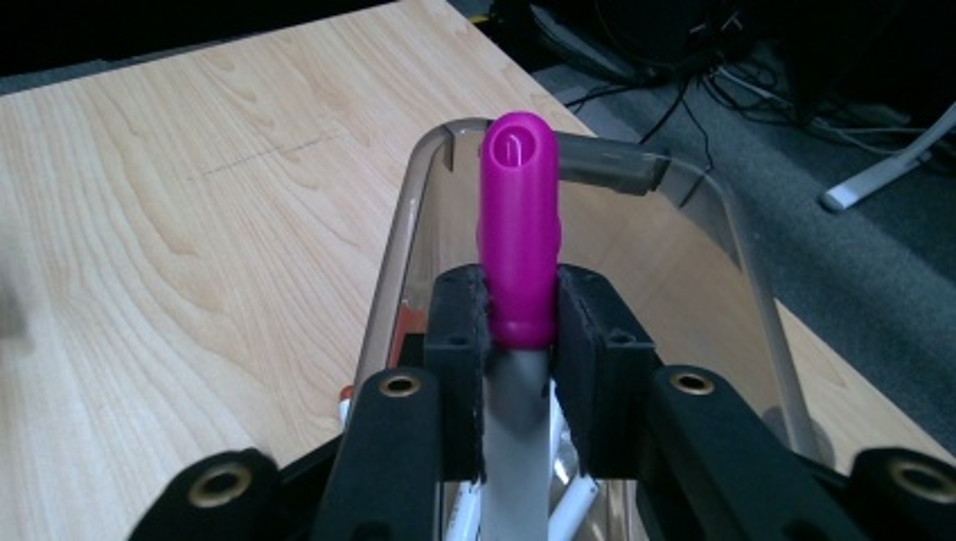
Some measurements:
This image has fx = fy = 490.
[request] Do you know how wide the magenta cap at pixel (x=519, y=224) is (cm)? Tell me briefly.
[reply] About 1.6cm across.
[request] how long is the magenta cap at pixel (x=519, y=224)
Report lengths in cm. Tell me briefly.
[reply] It's about 4.6cm long.
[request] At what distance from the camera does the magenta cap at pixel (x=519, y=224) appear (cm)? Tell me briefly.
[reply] It's 9.7cm away.
